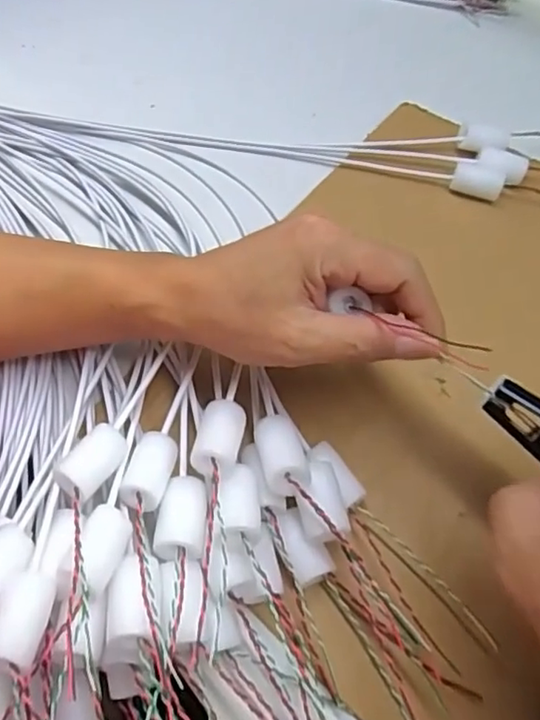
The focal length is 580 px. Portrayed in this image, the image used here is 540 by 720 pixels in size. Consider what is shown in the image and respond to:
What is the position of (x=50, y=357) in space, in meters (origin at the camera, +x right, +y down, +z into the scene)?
(-0.140, -0.003, 0.355)

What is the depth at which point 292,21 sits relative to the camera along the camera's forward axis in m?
0.607

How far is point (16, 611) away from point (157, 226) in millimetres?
266

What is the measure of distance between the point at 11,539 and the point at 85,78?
0.563 metres

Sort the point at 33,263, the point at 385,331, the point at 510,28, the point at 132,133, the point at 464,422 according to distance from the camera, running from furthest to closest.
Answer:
the point at 510,28 → the point at 132,133 → the point at 464,422 → the point at 33,263 → the point at 385,331

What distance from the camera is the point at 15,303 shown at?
0.299 m

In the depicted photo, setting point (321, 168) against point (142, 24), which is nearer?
point (321, 168)

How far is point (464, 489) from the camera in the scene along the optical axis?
346mm

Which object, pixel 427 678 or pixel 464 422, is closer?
pixel 427 678

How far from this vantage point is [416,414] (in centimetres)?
36.5

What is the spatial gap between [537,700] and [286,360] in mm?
181

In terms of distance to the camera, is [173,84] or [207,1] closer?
[207,1]

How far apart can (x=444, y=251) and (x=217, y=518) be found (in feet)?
0.921

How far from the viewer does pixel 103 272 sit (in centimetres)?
30.0

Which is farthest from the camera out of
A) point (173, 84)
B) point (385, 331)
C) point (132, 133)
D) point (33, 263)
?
point (173, 84)

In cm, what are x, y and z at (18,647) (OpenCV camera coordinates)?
(-9.8, 10.7, 23.4)

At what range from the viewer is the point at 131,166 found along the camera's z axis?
1.419 feet

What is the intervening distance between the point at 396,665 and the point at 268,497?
0.296ft

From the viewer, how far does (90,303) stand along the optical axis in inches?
11.55

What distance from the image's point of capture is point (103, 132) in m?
0.440

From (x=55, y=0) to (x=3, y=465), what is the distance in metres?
0.525

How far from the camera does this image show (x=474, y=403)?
37.0 centimetres

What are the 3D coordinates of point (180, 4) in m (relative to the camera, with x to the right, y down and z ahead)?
(-0.102, -0.409, 0.594)
